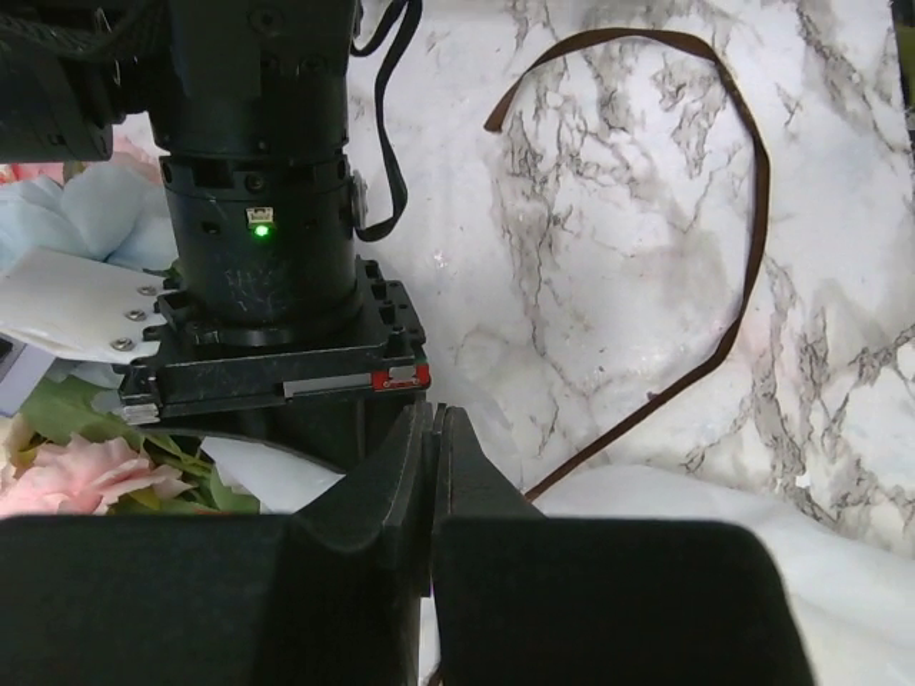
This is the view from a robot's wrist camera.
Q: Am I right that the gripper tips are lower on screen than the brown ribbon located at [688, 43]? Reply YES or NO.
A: YES
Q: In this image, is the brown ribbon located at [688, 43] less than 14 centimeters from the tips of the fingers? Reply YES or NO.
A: NO
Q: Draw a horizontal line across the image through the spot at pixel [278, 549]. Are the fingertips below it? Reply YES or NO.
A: NO
